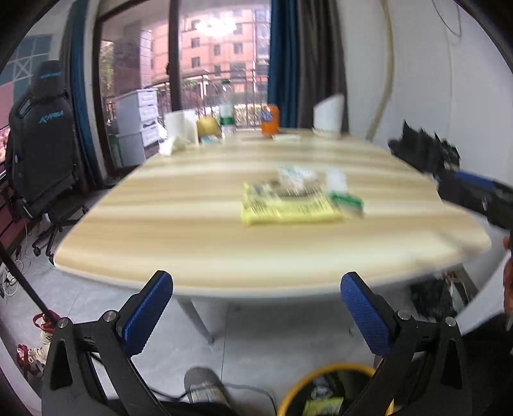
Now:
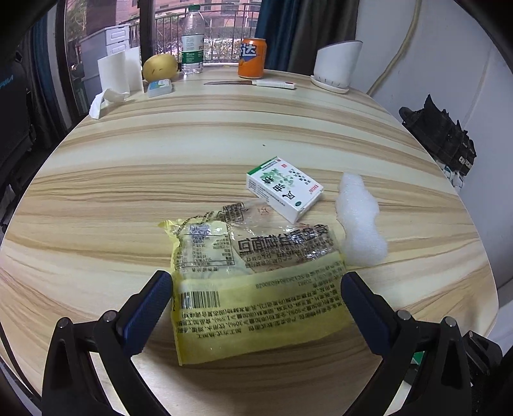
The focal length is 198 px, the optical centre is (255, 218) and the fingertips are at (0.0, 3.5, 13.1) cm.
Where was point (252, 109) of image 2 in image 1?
[277, 153]
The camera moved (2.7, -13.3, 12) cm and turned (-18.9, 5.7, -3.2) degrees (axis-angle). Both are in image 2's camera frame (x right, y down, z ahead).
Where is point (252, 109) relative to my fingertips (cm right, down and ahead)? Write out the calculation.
Match in image 1: (277, 153)
Lens distortion: too large to triangulate
Estimated depth: about 27.6 cm
Right of the camera: about -0.4 cm
Down from the camera: about -17.0 cm
Offset = (right, down, depth) - fingertips = (-0.4, -17.0, 27.6) - (0.0, 3.5, 13.1) = (-0.4, -20.5, 14.5) cm
Between the fingers? no
